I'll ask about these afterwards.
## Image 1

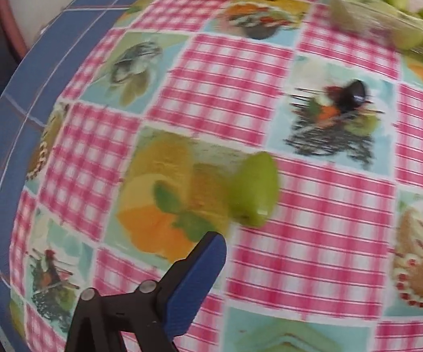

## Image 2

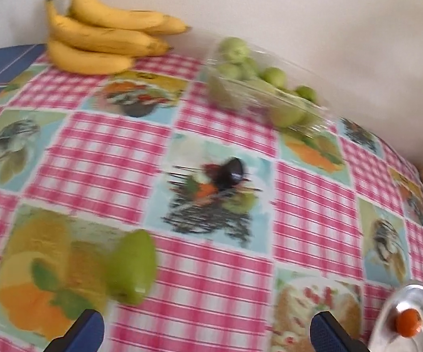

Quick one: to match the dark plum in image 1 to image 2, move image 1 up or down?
down
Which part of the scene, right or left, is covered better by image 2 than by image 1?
right
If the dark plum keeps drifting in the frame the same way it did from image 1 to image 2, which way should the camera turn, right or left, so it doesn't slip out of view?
left
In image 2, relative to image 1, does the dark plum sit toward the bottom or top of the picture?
bottom
